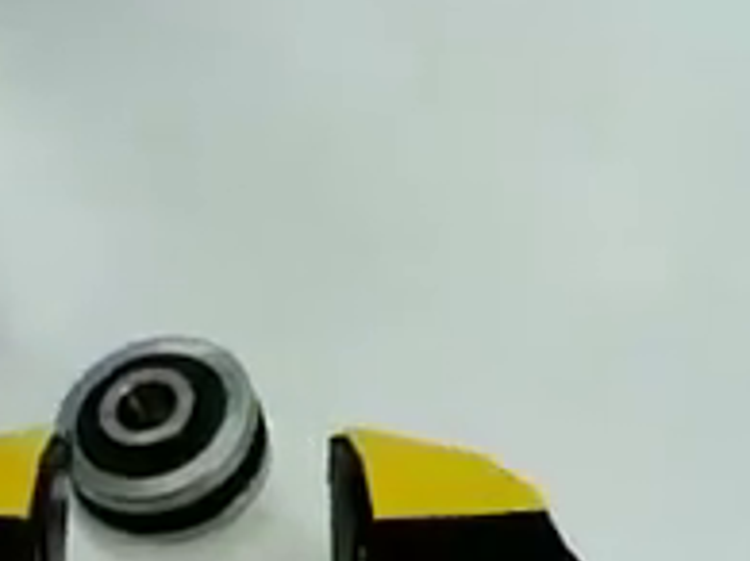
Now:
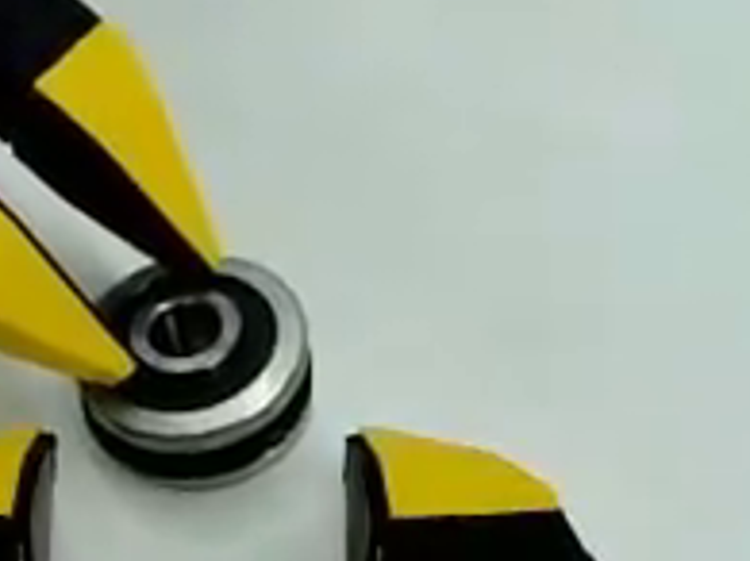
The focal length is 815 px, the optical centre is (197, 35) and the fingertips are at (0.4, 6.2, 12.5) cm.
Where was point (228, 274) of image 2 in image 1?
[182, 353]
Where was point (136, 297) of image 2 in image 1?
[102, 383]
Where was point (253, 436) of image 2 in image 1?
[215, 491]
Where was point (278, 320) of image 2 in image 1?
[228, 390]
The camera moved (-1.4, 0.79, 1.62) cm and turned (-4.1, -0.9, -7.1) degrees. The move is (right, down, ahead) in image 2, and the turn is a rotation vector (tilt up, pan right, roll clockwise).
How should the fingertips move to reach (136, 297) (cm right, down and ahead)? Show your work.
Match in image 1: (102, 383)
Lens distortion: too large to triangulate
Depth by eye ≈ 14.3 cm
Right of the camera ≈ -1.1 cm
Down from the camera ≈ 4.8 cm
From the fingertips = (right, down, depth) - fingertips = (-1.1, 4.8, 14.3) - (0.4, 6.2, 12.5) = (-1.5, -1.4, 1.8) cm
Would closing now pinch that exact spot? no
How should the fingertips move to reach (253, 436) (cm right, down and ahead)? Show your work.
Match in image 1: (215, 491)
Lens distortion: too large to triangulate
Depth by eye ≈ 12.3 cm
Right of the camera ≈ 0.9 cm
Down from the camera ≈ 6.6 cm
From the fingertips = (right, down, depth) - fingertips = (0.9, 6.6, 12.3) - (0.4, 6.2, 12.5) = (0.5, 0.4, -0.2) cm
Would closing now pinch that exact spot? yes
